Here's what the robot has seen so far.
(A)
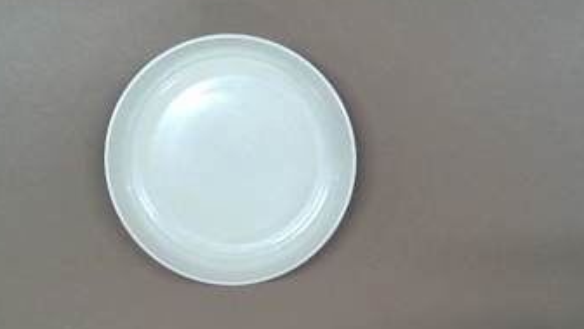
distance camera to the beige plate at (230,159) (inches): 21.8
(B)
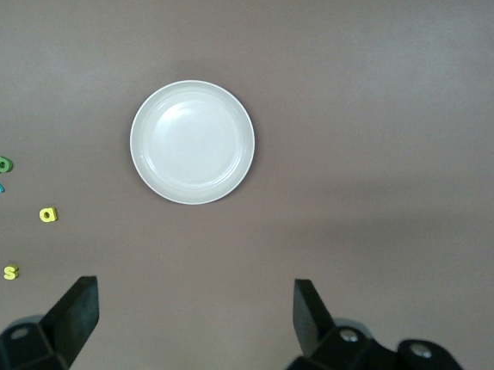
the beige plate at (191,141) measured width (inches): 8.0
